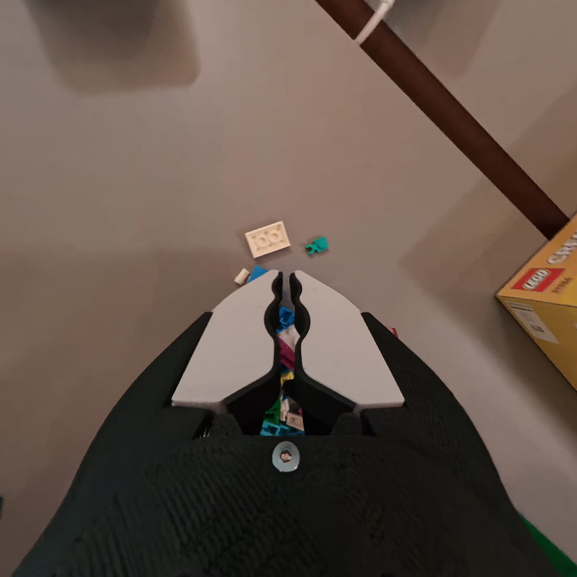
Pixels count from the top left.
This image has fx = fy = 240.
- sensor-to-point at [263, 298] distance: 0.10 meters
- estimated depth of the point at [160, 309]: 0.15 meters
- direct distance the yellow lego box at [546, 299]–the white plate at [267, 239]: 0.17 meters
